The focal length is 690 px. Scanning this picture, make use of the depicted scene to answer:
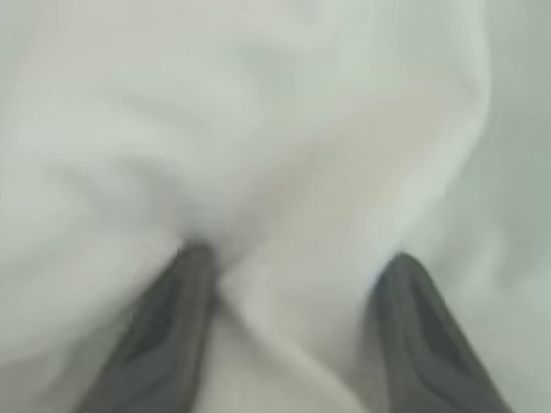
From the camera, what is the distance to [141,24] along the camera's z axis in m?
0.097

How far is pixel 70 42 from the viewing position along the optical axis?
3.79 inches

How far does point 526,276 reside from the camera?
0.348 ft

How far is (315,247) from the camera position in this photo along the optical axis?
10.0 cm

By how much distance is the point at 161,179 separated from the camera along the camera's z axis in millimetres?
101

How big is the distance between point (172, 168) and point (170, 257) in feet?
0.044

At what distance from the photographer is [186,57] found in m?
0.099

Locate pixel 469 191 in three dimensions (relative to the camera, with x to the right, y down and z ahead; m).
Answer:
(0.031, -0.002, 0.108)

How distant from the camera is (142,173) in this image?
0.330 ft

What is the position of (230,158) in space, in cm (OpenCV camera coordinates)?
(-0.6, -0.7, 10.3)

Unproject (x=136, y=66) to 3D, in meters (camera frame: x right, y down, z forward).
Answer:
(-0.020, -0.020, 0.098)

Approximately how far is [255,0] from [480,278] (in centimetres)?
5.4

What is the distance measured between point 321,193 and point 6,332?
4.9 centimetres

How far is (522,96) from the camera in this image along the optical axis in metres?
0.108

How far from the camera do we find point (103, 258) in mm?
100

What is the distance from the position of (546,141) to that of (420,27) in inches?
1.04
